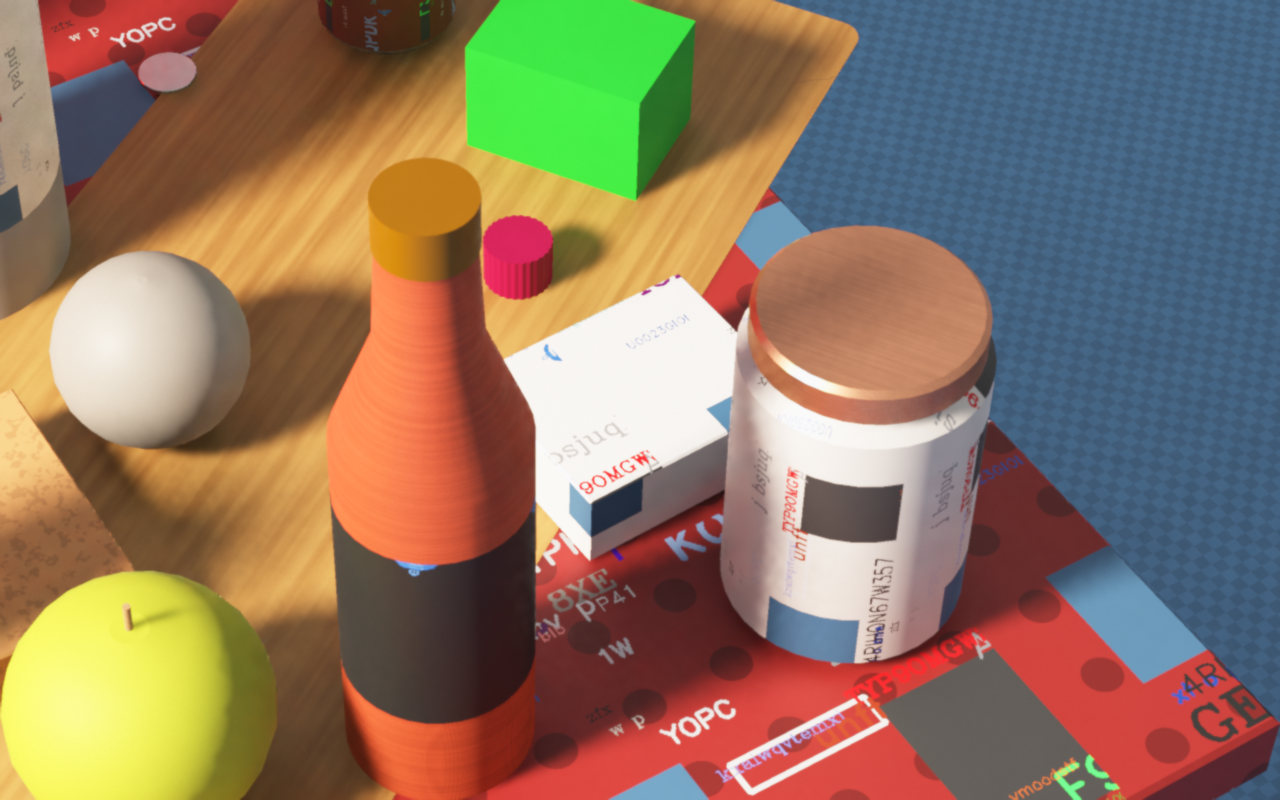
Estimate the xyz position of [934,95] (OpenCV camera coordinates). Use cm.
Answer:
(21.4, -22.2, 234.0)

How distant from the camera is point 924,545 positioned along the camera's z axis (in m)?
0.999

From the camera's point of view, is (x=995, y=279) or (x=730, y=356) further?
(x=995, y=279)

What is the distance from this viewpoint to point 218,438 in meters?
1.098

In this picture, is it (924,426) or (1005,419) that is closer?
(924,426)

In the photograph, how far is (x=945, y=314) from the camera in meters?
0.968

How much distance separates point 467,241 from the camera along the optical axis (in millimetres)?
848

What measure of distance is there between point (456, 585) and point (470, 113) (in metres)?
0.311

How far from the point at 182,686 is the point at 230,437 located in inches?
6.92

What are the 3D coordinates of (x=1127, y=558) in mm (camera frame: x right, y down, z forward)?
(310, 101, 2046)

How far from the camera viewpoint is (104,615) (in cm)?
94.9

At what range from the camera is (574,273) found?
115.7 centimetres

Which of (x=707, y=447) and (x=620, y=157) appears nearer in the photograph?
(x=707, y=447)

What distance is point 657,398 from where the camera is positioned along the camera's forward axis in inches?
42.36

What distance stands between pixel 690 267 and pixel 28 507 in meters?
0.259

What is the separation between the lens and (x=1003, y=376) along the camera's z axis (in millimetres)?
2151

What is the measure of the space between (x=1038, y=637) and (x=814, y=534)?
0.340 feet
